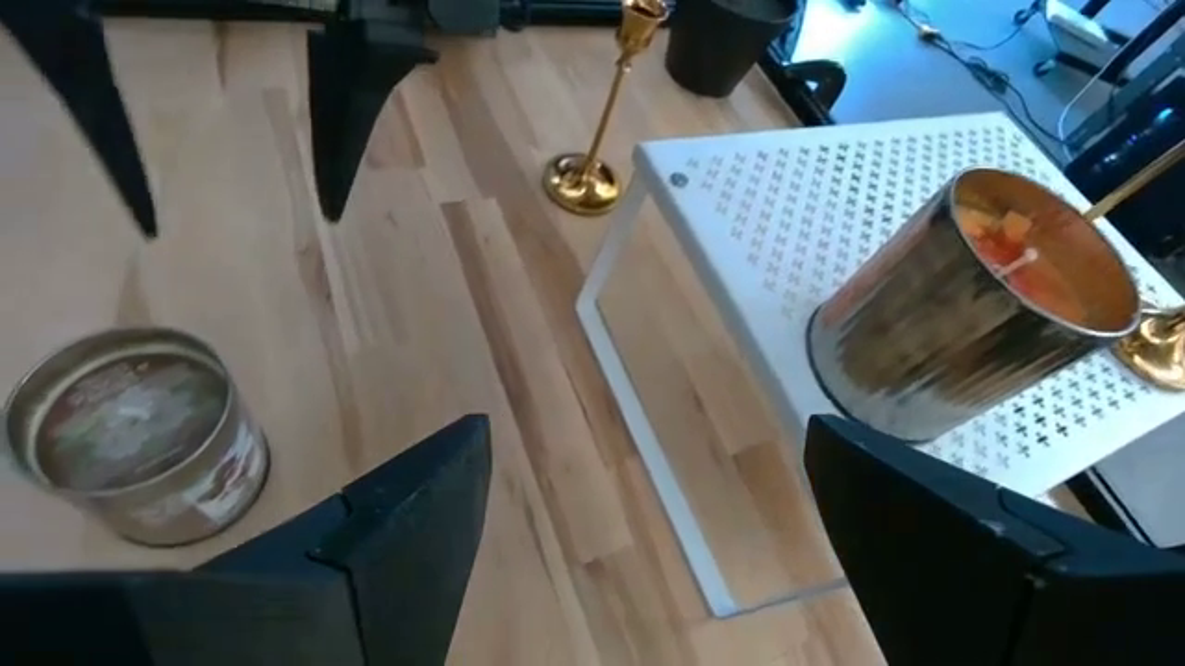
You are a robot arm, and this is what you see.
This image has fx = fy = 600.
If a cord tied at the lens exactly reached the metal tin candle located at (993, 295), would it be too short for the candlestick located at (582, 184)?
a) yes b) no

a)

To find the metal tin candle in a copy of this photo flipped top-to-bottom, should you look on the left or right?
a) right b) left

a)

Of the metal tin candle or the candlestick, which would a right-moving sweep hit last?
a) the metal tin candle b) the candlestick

a)

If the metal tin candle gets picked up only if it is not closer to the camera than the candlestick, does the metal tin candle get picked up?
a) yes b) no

b)

